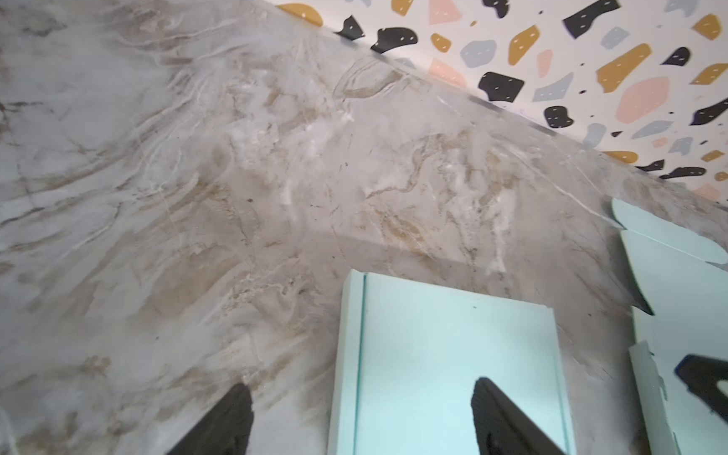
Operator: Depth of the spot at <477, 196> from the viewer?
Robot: approximately 292 mm
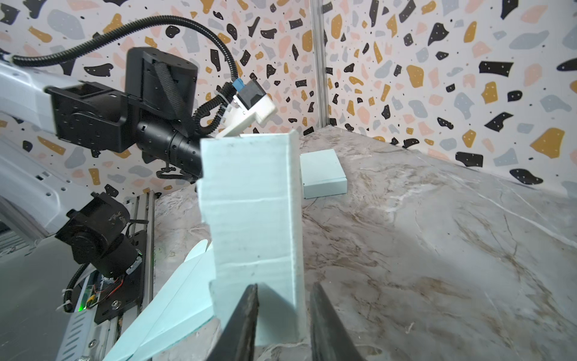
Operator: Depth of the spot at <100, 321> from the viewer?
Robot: approximately 328 mm
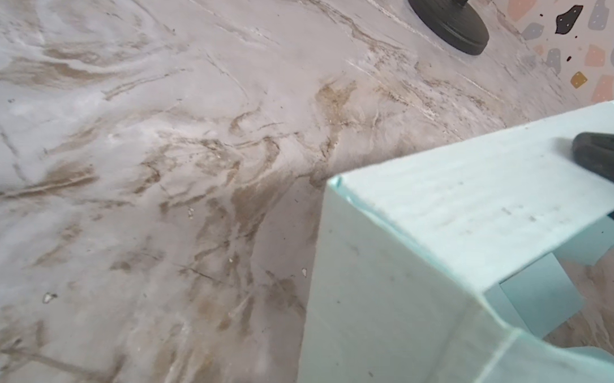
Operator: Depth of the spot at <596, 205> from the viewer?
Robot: approximately 96 mm
